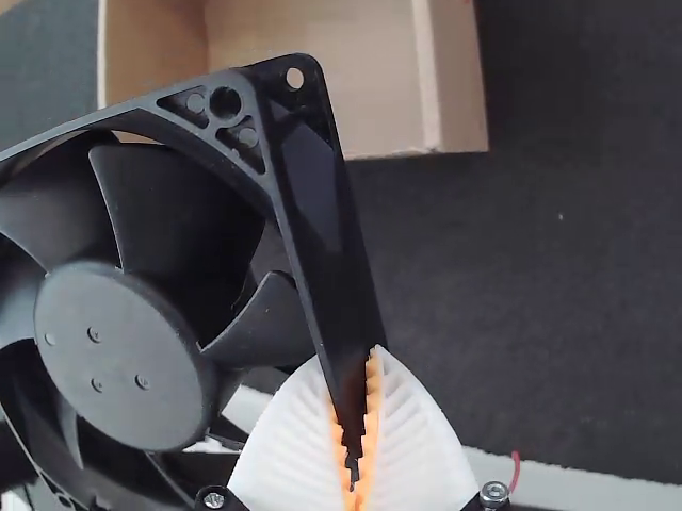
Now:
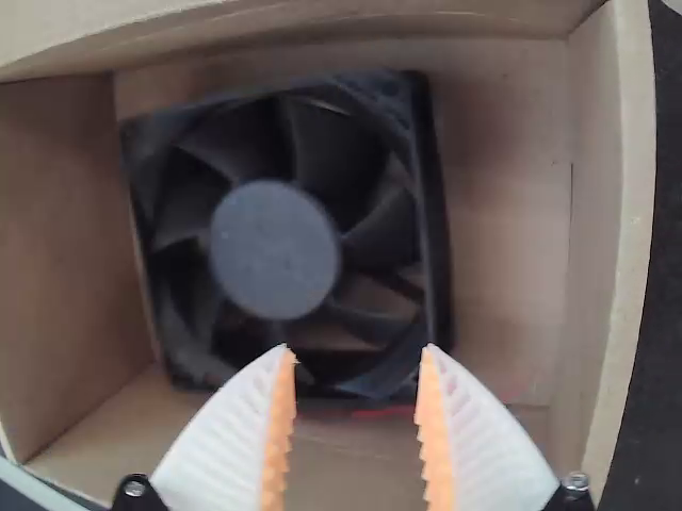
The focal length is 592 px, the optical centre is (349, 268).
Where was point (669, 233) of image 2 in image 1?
[534, 21]
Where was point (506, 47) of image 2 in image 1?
out of view
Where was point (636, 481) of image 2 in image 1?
[562, 217]
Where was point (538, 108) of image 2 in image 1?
out of view
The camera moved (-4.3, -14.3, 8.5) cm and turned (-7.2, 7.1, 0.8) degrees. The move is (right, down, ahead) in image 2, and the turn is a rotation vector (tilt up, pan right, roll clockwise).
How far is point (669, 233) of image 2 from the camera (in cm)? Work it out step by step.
Same point in image 1: (534, 21)
Lens distortion: too large to triangulate
Depth: about 16.0 cm
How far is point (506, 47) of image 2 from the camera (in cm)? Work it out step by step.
Same point in image 1: out of view, so can't triangulate
Depth: about 15.9 cm
